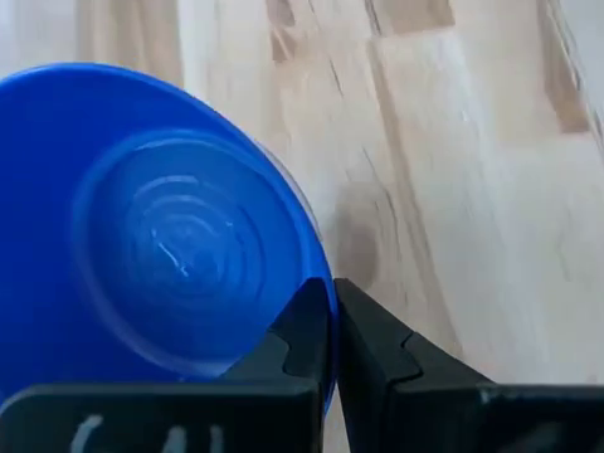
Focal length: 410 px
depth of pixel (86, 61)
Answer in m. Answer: Approximately 0.170 m.
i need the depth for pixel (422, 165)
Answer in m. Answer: Around 0.151 m.
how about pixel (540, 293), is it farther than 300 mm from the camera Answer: Nope
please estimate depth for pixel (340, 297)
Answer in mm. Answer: It's 92 mm away.
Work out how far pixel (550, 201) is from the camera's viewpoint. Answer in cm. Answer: That's 14.5 cm.
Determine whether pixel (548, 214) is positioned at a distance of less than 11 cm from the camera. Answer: Nope
